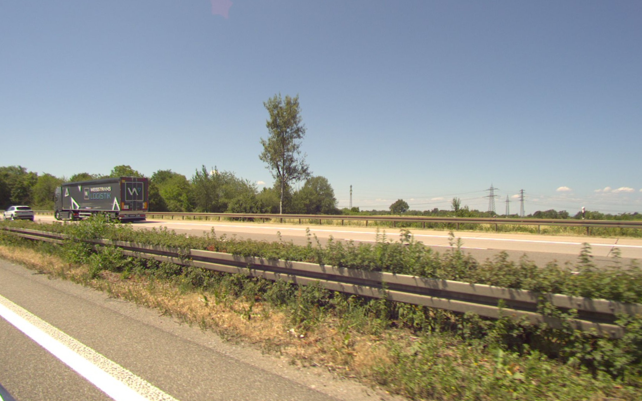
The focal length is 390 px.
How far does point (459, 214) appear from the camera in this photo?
24678mm

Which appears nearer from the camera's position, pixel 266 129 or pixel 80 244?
pixel 80 244

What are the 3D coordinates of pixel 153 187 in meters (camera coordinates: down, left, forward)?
(-1.15, 14.54, 32.93)

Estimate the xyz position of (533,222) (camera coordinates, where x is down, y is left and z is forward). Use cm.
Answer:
(103, -1054, 1976)

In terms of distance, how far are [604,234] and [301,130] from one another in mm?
23316

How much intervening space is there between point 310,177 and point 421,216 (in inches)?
518

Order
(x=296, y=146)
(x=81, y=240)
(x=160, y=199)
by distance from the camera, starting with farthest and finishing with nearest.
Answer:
(x=296, y=146) > (x=160, y=199) > (x=81, y=240)

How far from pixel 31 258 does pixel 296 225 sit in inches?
812

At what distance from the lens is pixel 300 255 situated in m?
12.2

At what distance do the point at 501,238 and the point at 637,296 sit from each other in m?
15.5

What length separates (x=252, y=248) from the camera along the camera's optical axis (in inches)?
561

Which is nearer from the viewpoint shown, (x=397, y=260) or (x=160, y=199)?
(x=397, y=260)

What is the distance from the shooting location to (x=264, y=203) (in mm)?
38381

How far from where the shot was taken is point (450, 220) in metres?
22.3

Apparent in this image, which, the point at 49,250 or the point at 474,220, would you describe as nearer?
the point at 49,250

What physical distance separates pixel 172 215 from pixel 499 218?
31408 mm

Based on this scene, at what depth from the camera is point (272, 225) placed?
1198 inches

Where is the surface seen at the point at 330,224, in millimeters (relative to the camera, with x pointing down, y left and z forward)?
(1777, -711, 30116)

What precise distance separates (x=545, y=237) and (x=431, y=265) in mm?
10516

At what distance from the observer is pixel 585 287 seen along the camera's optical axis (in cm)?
322

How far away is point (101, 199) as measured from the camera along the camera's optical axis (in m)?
34.9

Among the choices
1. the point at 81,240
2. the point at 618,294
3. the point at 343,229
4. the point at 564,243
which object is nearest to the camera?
the point at 618,294

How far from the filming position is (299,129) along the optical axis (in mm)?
34890
